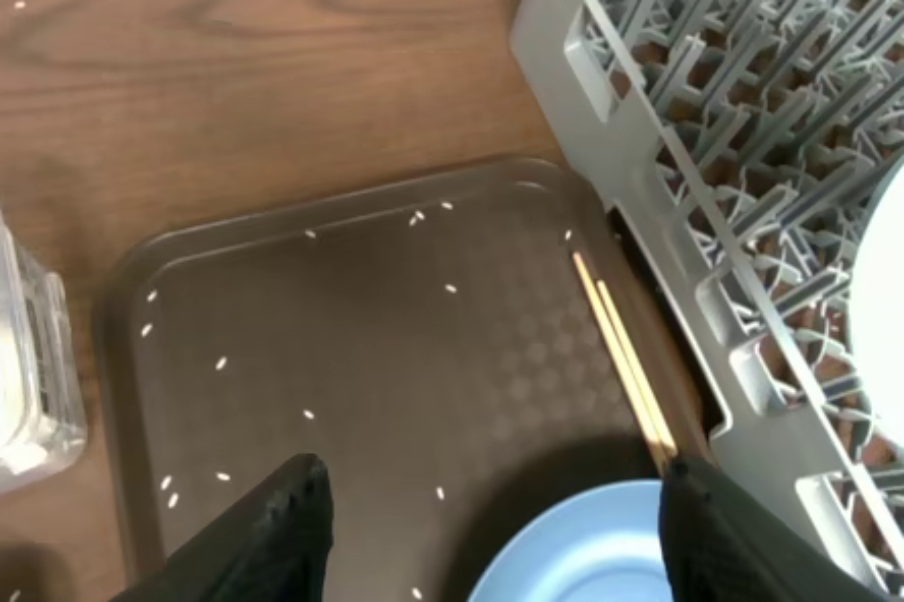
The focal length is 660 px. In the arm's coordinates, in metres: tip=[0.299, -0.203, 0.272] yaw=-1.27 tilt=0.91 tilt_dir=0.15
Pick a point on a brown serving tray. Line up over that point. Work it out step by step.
Brown serving tray: pixel (318, 352)
Going straight down, the gripper lands at: (393, 542)
Gap right in the picture ~ -0.049 m
Gap up in the picture ~ 0.098 m
Picture right, in the arm's axes = (cos(yaw), sin(yaw)) = (cos(-1.27), sin(-1.27)) = (0.296, -0.955)
Picture up, in the arm's axes = (-sin(yaw), cos(yaw)) = (0.955, 0.296)
Move = gap right * picture right + gap up * picture up = -0.049 * (0.296, -0.955) + 0.098 * (0.955, 0.296) = (0.079, 0.076) m
Target = tip + move = (0.299, -0.203) + (0.079, 0.076) = (0.378, -0.127) m
Distance to move = sqrt(0.079**2 + 0.076**2) = 0.110 m
Lined up before moving (within 0.02 m)? 0.110 >= 0.02, so no
